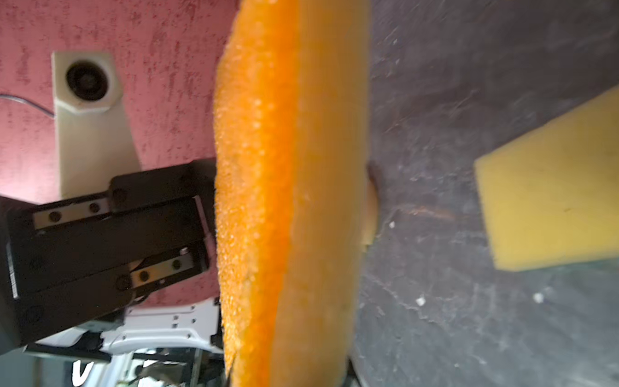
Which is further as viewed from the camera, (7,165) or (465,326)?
(7,165)

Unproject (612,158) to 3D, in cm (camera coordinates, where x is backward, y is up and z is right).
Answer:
(-17.1, 1.6, 13.9)

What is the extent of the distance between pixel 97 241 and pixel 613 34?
303 millimetres

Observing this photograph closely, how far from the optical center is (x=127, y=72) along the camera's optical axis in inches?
22.33

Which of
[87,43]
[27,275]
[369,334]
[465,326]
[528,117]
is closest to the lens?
[27,275]

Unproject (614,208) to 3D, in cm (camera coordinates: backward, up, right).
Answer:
(-16.9, -0.5, 13.6)

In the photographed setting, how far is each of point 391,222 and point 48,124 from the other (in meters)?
0.669

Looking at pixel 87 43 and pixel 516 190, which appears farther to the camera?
pixel 87 43

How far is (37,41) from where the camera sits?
0.505m

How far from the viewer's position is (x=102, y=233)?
6.38 inches

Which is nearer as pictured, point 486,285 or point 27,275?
point 27,275

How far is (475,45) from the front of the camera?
11.04 inches

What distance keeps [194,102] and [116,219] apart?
513mm

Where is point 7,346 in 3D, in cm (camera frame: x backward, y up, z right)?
(-11.0, -5.9, -12.2)

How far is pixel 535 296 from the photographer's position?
0.709 feet

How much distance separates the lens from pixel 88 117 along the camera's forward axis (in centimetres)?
15.9

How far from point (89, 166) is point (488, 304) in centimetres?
27.5

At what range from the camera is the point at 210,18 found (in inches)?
23.03

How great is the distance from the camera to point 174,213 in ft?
0.615

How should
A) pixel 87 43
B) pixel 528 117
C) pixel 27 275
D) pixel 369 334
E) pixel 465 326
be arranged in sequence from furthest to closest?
1. pixel 87 43
2. pixel 369 334
3. pixel 465 326
4. pixel 528 117
5. pixel 27 275

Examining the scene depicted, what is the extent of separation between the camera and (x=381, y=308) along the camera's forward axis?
35.8cm

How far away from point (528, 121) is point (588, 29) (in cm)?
5.4

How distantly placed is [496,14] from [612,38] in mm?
89
